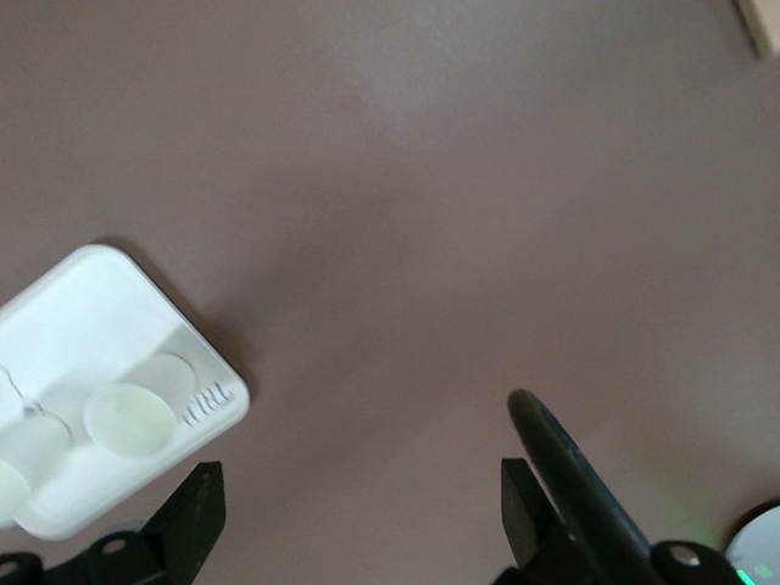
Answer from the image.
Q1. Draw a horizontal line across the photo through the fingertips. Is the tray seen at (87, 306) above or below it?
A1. above

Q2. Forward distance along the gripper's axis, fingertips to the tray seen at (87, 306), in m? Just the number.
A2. 0.288

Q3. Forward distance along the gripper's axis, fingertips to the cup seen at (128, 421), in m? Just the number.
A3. 0.243

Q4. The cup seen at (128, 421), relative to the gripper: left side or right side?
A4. left

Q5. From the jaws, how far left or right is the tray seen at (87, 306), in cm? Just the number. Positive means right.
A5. -27.8

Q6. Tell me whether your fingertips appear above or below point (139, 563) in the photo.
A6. above

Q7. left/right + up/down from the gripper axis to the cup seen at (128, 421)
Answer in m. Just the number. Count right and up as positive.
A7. (-0.220, -0.080)

